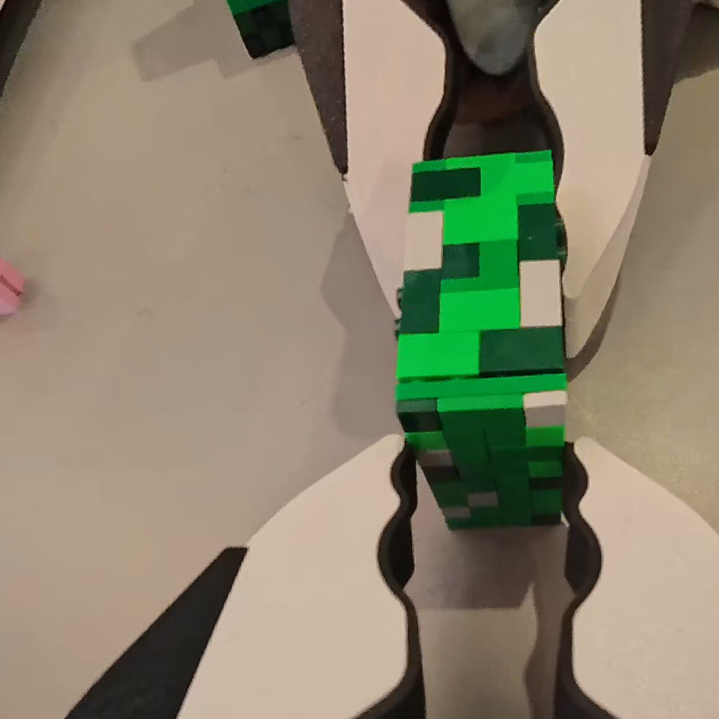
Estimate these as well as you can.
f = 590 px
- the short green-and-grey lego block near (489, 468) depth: 0.124 m
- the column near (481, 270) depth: 0.125 m
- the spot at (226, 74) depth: 0.316 m
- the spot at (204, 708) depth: 0.067 m
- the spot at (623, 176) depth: 0.155 m
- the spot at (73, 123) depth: 0.321 m
